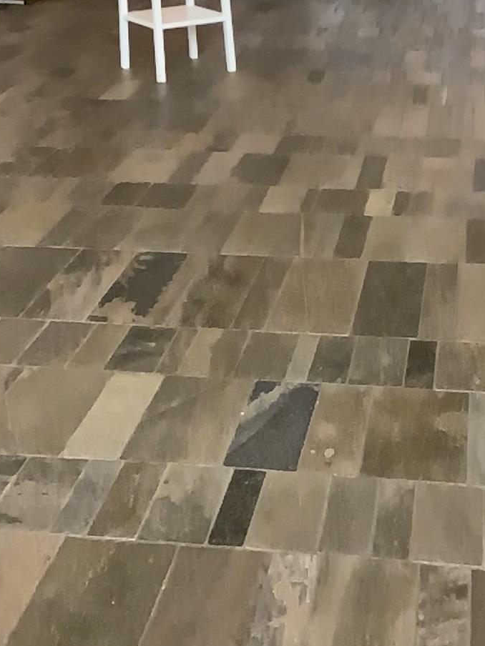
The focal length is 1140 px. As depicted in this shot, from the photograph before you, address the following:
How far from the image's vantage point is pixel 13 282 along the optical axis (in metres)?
3.74

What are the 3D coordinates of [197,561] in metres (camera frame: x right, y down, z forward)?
(-0.09, 0.49, 2.37)

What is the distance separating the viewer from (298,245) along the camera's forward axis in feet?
13.0

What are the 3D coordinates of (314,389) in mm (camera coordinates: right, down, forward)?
(192, 177, 3010)

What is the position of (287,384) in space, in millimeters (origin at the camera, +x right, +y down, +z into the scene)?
(122, 164, 3043)

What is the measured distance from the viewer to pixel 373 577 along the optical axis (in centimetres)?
229

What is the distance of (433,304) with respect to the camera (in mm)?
3480

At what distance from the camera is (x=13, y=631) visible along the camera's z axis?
2.19m

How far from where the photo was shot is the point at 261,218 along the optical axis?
4.20 m

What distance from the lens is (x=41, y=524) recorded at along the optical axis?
2.51 m

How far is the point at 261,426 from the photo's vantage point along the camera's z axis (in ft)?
9.32

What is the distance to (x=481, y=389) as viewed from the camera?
298 centimetres
